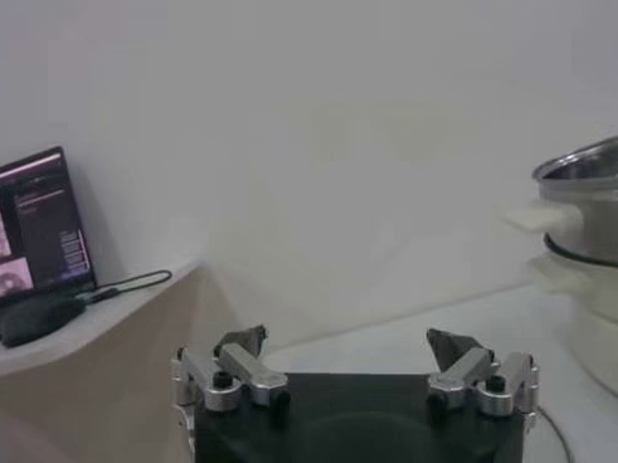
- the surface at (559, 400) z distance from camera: 40.7 cm.
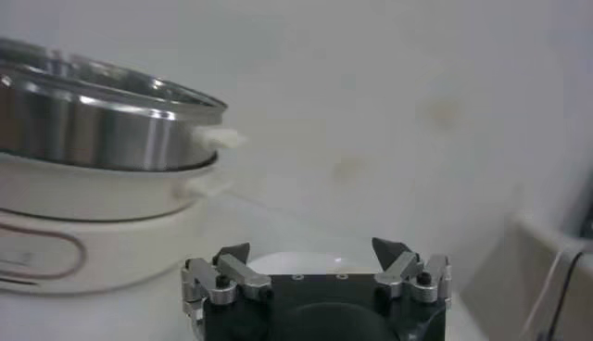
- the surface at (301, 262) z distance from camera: 47.5 cm.
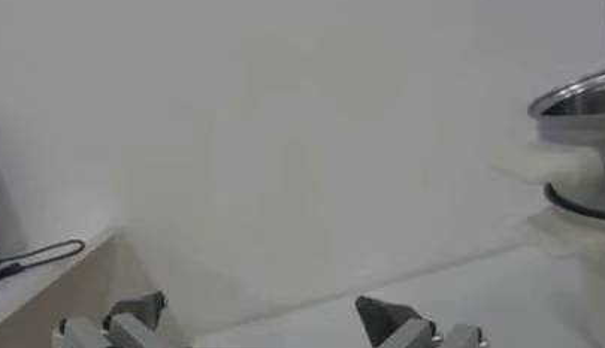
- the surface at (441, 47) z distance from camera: 66.3 cm.
